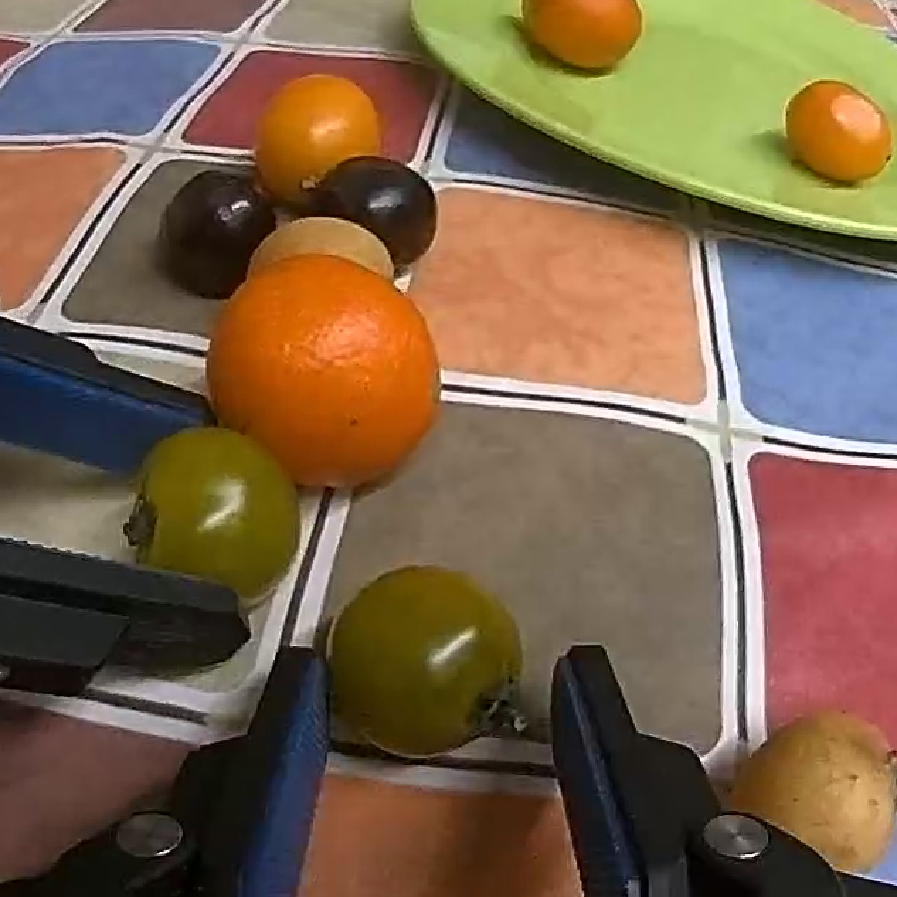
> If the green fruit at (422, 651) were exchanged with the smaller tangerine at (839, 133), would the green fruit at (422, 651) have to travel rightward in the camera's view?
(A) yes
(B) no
(A)
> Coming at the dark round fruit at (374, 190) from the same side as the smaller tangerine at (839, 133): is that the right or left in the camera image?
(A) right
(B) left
(A)
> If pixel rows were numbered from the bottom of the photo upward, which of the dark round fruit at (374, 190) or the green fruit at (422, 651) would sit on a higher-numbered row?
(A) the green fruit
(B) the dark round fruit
(B)
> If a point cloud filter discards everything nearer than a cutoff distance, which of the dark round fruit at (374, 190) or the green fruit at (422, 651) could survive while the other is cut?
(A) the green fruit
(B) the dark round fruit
(B)
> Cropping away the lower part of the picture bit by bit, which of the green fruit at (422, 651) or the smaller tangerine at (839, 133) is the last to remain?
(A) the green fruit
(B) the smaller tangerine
(B)
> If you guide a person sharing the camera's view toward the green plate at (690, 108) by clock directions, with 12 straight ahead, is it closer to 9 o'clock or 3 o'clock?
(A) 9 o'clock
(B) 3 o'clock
(B)
